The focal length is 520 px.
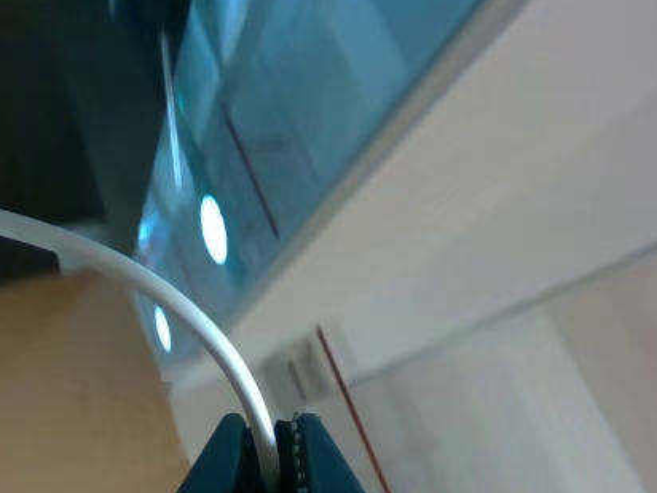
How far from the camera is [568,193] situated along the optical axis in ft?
5.057

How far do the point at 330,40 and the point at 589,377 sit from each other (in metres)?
1.799

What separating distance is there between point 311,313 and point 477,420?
1269mm

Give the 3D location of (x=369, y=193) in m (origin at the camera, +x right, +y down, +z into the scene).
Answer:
(0.091, -0.121, 1.227)

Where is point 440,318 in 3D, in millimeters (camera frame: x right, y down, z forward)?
(504, 328, 2420)

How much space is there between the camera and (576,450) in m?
2.304

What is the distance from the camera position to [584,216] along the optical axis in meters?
1.674

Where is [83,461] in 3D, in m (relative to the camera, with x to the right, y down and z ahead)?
(-0.421, 0.371, 0.839)

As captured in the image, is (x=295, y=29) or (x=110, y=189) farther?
(x=295, y=29)

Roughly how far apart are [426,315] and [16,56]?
2.016m

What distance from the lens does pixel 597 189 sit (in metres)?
1.538

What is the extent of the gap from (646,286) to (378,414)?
6.092 ft

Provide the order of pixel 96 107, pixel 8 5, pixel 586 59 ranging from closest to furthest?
pixel 8 5 → pixel 96 107 → pixel 586 59

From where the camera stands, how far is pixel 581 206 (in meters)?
1.620

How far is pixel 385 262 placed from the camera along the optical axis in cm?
168.3

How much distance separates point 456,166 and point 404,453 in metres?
2.480

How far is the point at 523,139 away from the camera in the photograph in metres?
1.187

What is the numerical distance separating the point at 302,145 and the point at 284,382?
2633mm

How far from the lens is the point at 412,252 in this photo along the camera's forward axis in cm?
166.0

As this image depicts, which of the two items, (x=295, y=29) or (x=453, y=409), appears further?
(x=453, y=409)

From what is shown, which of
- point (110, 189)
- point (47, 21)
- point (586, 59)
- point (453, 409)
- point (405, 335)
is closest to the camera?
point (47, 21)

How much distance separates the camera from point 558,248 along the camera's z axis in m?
1.876

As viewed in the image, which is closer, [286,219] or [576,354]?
[286,219]
